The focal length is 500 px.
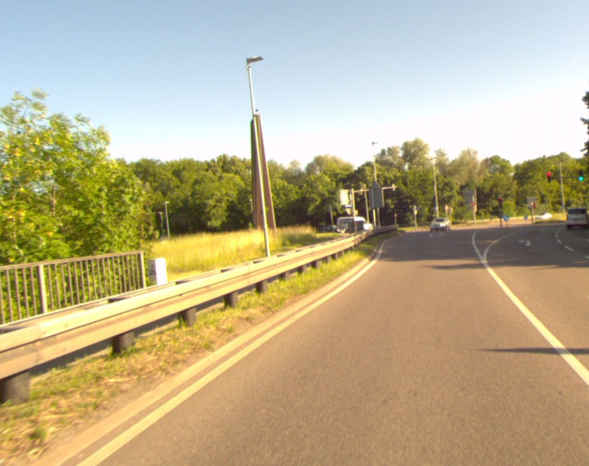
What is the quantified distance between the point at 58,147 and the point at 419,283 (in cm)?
764

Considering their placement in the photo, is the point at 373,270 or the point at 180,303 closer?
the point at 180,303

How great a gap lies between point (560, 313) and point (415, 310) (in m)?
2.48

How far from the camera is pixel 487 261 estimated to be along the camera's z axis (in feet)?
56.0

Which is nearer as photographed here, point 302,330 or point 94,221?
point 302,330

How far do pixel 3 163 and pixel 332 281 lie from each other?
6400 mm

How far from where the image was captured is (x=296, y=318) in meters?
8.71

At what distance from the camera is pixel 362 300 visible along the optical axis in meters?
10.1

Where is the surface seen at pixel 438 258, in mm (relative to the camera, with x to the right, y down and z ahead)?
(5597, 986, 18439)

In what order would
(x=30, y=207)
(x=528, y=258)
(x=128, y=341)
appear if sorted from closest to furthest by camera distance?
(x=128, y=341)
(x=30, y=207)
(x=528, y=258)

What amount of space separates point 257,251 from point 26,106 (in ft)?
59.1

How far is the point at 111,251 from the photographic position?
1009 centimetres

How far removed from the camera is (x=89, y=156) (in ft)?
32.2

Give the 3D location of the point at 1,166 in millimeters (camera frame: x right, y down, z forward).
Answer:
(-4136, -1011, 8837)

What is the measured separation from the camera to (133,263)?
36.4 feet

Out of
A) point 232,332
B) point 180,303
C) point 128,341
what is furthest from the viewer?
point 232,332

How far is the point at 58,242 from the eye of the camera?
10249 mm

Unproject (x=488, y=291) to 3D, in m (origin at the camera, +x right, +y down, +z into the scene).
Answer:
(4.32, 1.29, 10.45)

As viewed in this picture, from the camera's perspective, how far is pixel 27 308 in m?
8.94

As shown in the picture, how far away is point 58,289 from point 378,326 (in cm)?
515

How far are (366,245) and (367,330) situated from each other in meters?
17.3

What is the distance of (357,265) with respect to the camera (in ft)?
51.0
